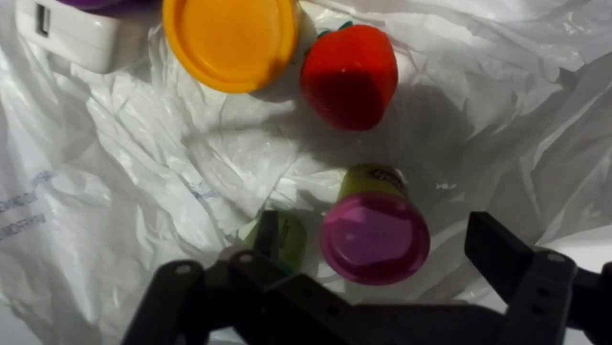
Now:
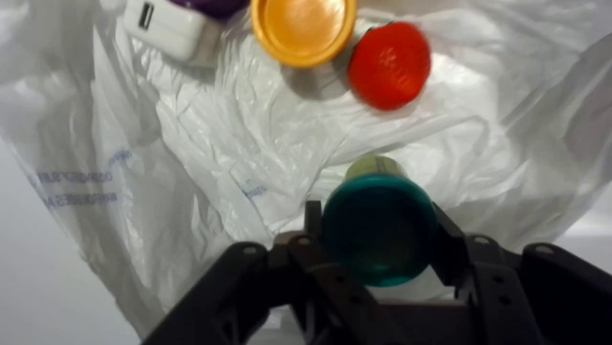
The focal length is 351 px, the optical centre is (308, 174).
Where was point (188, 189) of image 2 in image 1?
[130, 200]
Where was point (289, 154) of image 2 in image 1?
[243, 158]
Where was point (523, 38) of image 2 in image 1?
[510, 48]
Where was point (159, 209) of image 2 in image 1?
[97, 228]
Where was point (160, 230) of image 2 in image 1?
[100, 250]
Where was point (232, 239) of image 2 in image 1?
[184, 243]
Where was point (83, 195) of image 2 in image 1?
[3, 227]
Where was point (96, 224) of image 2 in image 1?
[22, 256]
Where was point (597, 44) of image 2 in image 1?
[595, 67]
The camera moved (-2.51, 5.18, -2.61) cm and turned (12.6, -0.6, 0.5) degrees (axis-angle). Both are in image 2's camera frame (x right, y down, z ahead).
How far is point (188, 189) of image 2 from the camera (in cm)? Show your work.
Match in image 1: (130, 200)
Lens distortion: small
With the camera's turn undone = (130, 200) rotated by (-12.6, 0.6, -0.5) degrees = (128, 281)
Disparity in y = 281 - 189 = 92 px
Pixels from centre = 281 - 174 = 107 px
Depth = (focal length * move down - pixels from centre * move ahead) / disparity = (351 * 5.18 - 107 * (-2.61)) / 92 = (1818.18 - (-279.27)) / 92 = 2097.45 / 92 = 22.8 cm
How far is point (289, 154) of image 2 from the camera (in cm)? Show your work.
Match in image 1: (243, 158)
Lens distortion: small
With the camera's turn undone = (243, 158) rotated by (-12.6, 0.6, -0.5) degrees = (246, 236)
Disparity in y = 236 - 154 = 82 px
Pixels from centre = 236 - 174 = 62 px
Depth = (focal length * move down - pixels from centre * move ahead) / disparity = (351 * 5.18 - 62 * (-2.61)) / 82 = (1818.18 - (-161.82)) / 82 = 1980 / 82 = 24.1 cm
